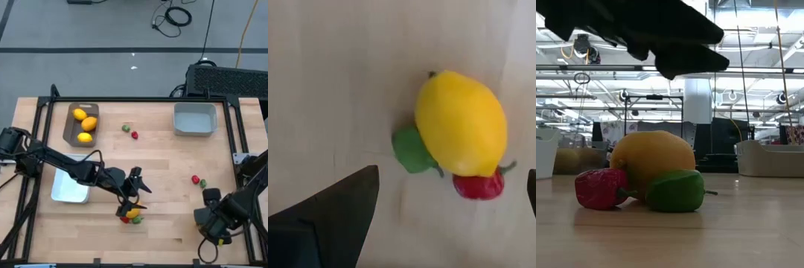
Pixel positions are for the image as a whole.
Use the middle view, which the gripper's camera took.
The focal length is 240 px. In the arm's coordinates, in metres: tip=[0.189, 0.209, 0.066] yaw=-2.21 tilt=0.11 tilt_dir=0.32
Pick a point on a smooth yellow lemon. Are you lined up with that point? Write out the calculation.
Smooth yellow lemon: pixel (461, 123)
Going straight down, the gripper lands at: (457, 154)
Gap right in the picture: about 0.002 m
Gap up in the picture: about 0.018 m
Picture right, in the arm's axes = (cos(yaw), sin(yaw)) = (cos(-2.21), sin(-2.21)) = (-0.597, -0.803)
Picture up, in the arm's axes = (-sin(yaw), cos(yaw)) = (0.803, -0.597)
Move = gap right * picture right + gap up * picture up = 0.002 * (-0.597, -0.803) + 0.018 * (0.803, -0.597) = (0.013, -0.012) m
Target = tip + move = (0.189, 0.209) + (0.013, -0.012) = (0.202, 0.197) m
Distance to move = sqrt(0.013^2 + (-0.012)^2) = 0.018 m
Lined up (within 0.02 m)? 0.018 < 0.02, so yes
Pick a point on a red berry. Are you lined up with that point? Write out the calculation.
Red berry: pixel (477, 185)
Going straight down, the gripper lands at: (457, 154)
Gap right in the picture: about 0.015 m
Gap up in the picture: about -0.032 m
Picture right, in the arm's axes = (cos(yaw), sin(yaw)) = (cos(-2.21), sin(-2.21)) = (-0.597, -0.803)
Picture up, in the arm's axes = (-sin(yaw), cos(yaw)) = (0.803, -0.597)
Move = gap right * picture right + gap up * picture up = 0.015 * (-0.597, -0.803) + (-0.032) * (0.803, -0.597) = (-0.035, 0.007) m
Target = tip + move = (0.189, 0.209) + (-0.035, 0.007) = (0.154, 0.216) m
Distance to move = sqrt((-0.035)^2 + 0.007^2) = 0.036 m
Lined up (within 0.02 m)? 0.036 >= 0.02, so no
